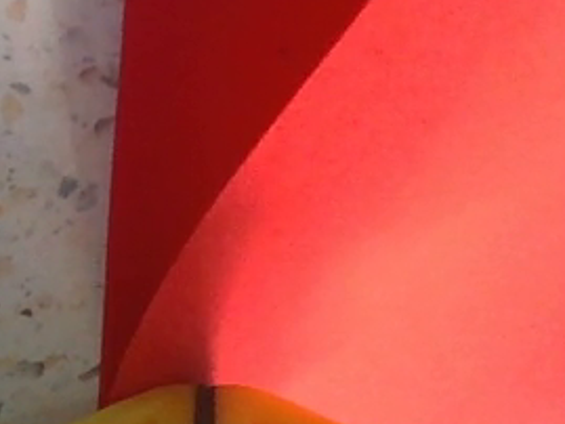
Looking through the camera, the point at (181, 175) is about 7.9 cm away.
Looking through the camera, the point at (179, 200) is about 8.0 cm away.
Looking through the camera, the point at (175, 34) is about 7.3 cm away.
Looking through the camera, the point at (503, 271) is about 12.2 cm away.
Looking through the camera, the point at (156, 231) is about 8.1 cm away.
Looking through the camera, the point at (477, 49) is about 9.9 cm away.
